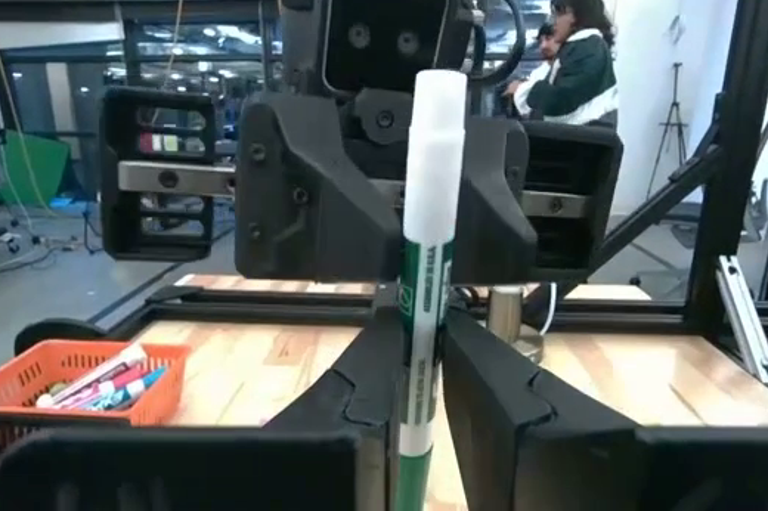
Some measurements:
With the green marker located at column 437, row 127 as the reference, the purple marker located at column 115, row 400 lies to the left in the picture.
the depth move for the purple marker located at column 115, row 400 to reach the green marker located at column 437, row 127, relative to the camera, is closer
